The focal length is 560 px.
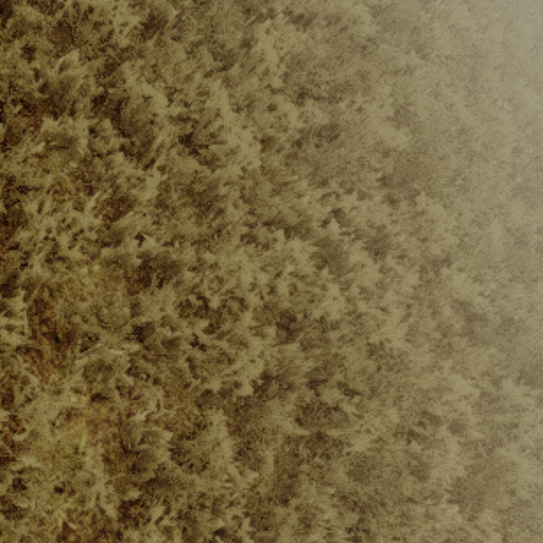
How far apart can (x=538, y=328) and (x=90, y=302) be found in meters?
5.91

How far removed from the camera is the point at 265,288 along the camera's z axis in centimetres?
497

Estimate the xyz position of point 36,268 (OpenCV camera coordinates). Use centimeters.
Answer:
(-142, -1, 321)

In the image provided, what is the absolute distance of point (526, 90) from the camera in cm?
1073

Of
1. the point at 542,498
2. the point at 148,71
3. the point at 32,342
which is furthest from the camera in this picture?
the point at 542,498

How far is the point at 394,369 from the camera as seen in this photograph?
5.65m

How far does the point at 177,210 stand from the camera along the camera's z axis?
15.8 ft

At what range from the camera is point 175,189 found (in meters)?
4.88

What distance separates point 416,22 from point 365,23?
2.36 m

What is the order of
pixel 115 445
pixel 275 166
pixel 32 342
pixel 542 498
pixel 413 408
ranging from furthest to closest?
pixel 542 498
pixel 275 166
pixel 413 408
pixel 115 445
pixel 32 342

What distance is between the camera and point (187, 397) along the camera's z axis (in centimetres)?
437

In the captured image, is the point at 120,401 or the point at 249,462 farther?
the point at 249,462

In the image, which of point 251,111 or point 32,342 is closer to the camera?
point 32,342

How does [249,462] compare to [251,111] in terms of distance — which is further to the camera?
[251,111]

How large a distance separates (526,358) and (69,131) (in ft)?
18.1

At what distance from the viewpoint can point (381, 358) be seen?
6035 mm

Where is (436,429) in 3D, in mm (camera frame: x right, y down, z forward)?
(1509, 1488, 6005)

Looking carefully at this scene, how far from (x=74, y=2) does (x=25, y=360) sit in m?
3.03

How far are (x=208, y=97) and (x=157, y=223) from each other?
1371 mm

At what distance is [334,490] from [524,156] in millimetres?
6690

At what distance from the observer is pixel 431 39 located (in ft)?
29.4

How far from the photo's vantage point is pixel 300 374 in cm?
482

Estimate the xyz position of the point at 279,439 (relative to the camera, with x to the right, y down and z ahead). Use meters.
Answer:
(0.01, 1.26, 4.50)
